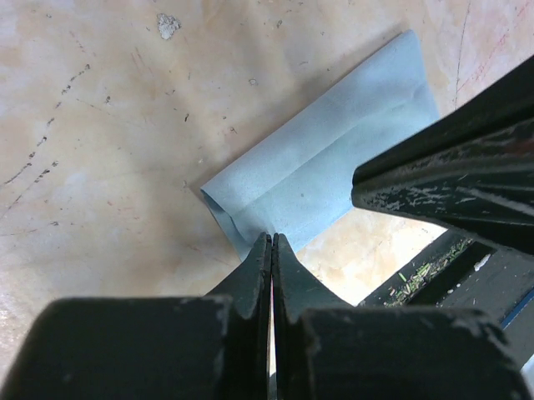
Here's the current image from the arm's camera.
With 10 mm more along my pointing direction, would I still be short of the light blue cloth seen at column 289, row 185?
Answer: yep
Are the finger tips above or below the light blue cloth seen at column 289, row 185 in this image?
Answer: below
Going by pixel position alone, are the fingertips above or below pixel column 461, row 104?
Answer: below
